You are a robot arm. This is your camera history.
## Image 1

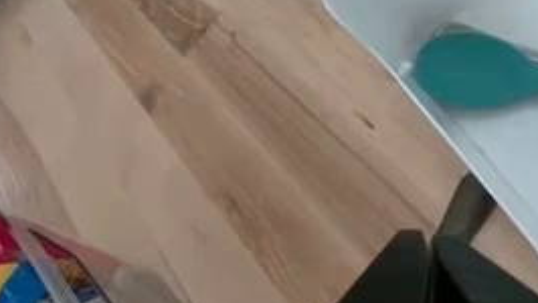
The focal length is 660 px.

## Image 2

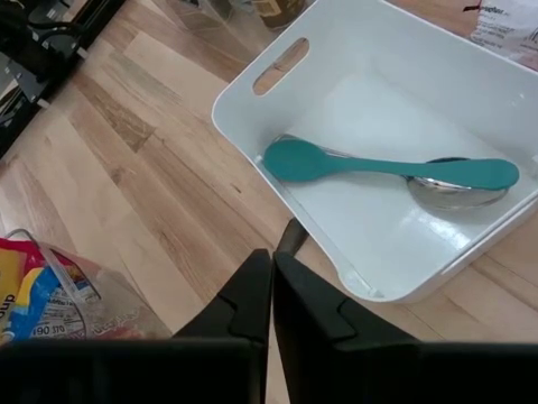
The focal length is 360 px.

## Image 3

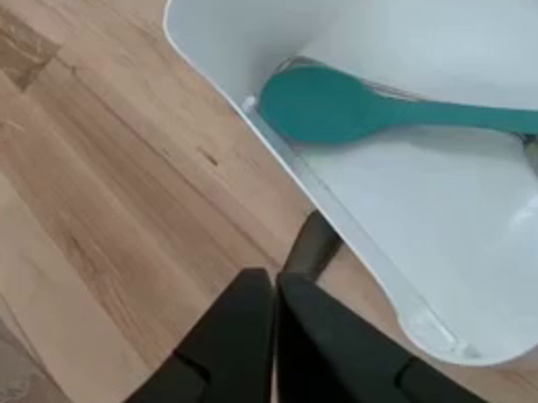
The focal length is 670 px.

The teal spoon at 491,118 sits 10.4 inches from the camera.
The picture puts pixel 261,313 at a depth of 3.4 inches.
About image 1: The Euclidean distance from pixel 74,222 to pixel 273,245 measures 6.8 inches.
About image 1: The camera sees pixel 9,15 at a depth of 25.2 inches.
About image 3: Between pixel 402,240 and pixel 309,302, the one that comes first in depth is pixel 309,302.
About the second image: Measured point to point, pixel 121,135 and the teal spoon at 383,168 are 13.3 inches apart.
